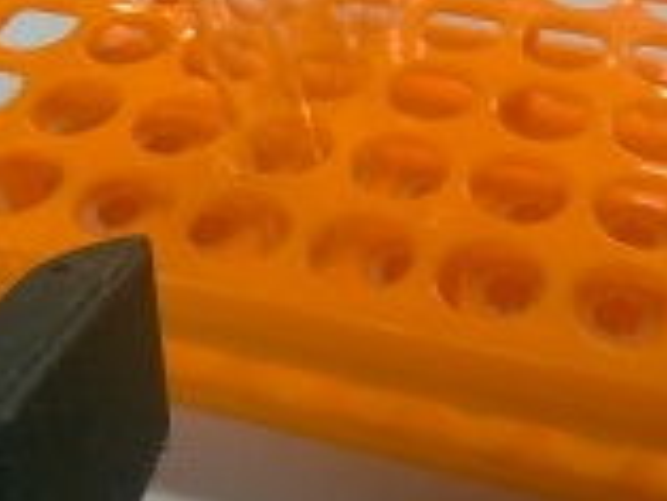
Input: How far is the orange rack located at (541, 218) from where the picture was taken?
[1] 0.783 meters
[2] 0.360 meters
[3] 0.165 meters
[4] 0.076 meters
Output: 3
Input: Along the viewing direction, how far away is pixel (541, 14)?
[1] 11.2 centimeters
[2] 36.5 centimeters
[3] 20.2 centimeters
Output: 3
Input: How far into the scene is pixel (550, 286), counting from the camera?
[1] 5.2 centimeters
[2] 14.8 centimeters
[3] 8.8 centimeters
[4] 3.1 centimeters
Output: 2
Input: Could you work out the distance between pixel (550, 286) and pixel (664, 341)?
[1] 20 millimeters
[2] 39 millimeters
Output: 1
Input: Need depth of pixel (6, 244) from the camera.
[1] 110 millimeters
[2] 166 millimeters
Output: 2
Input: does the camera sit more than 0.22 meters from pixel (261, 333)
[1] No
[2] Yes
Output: 1
